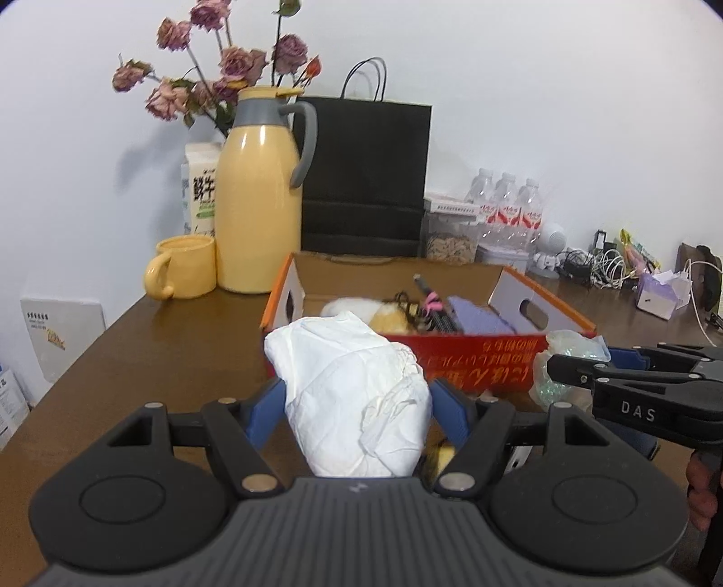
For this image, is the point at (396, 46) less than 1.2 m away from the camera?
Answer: yes
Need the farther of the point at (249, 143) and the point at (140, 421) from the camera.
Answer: point at (249, 143)
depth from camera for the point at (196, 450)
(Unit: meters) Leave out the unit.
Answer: 0.21
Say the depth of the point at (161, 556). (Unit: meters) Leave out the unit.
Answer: 0.03
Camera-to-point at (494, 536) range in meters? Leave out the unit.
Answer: 0.04
